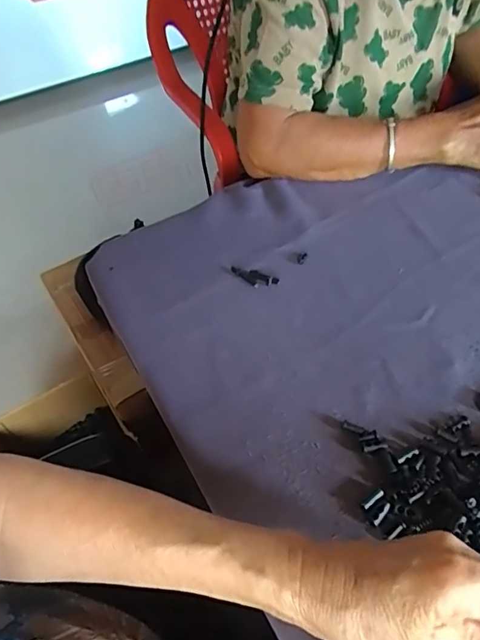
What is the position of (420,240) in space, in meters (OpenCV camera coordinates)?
(0.192, -0.084, 0.506)

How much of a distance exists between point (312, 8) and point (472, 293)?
35.6 cm

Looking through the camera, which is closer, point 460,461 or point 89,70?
point 460,461

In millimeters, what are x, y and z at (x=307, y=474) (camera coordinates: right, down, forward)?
(49, 112, 348)

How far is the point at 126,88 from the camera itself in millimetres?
2301

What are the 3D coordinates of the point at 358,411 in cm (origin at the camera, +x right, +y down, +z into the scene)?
(9.4, 7.2, 37.8)

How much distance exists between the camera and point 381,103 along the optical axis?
661 millimetres

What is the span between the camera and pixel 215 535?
25.9 centimetres

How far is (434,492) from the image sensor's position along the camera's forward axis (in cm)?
32.5

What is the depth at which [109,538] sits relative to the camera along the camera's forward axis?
259mm

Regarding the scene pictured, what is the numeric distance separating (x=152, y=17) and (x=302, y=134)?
459 millimetres

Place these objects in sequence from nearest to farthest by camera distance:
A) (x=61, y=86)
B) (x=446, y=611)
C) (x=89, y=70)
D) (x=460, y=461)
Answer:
(x=446, y=611) → (x=460, y=461) → (x=61, y=86) → (x=89, y=70)

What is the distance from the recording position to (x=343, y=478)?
343 mm

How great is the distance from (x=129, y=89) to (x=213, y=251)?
2130 millimetres

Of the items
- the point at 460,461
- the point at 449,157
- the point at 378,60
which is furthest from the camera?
the point at 378,60

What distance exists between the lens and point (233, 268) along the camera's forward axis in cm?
49.4

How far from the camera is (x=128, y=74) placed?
88.71 inches

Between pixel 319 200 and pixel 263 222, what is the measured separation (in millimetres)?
73

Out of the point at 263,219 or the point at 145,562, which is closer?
the point at 145,562

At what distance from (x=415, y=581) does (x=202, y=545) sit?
106 millimetres

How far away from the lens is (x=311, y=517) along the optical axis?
32.6cm

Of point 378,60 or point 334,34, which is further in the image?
point 378,60

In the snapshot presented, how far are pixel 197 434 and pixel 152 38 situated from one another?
74.7 centimetres
